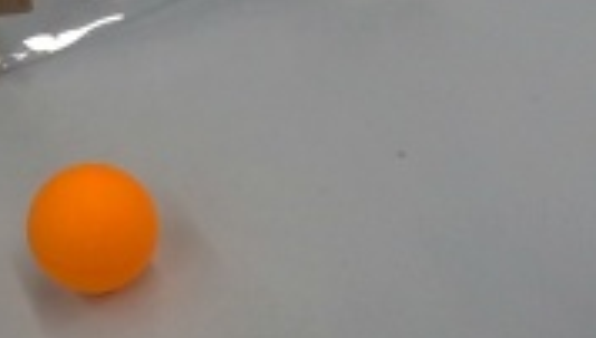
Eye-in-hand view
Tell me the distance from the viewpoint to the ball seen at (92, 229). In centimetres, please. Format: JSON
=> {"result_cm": 20.7}
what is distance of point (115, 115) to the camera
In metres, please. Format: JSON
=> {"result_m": 0.292}
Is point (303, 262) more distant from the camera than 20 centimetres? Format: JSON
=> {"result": true}
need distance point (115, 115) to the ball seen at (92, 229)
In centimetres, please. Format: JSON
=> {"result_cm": 9.5}
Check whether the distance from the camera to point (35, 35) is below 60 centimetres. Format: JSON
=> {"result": true}
